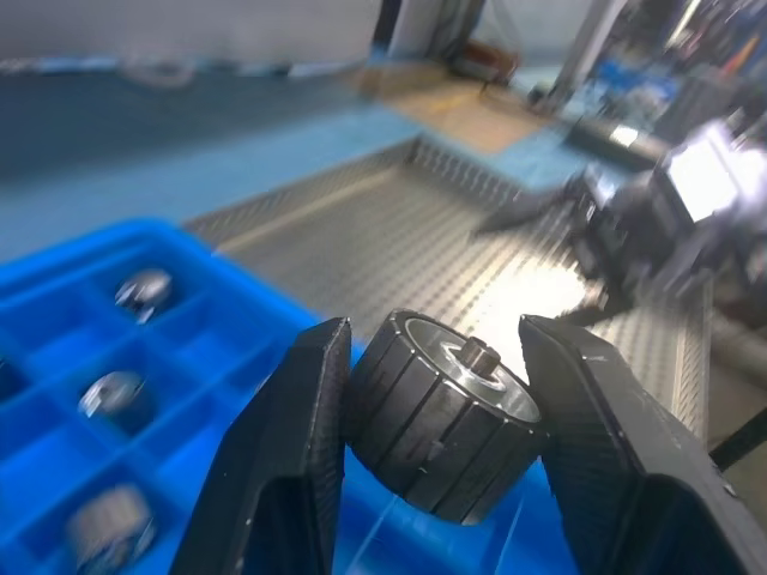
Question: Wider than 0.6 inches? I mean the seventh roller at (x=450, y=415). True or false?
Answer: True

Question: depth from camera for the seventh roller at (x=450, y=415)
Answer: Around 7.8 centimetres.

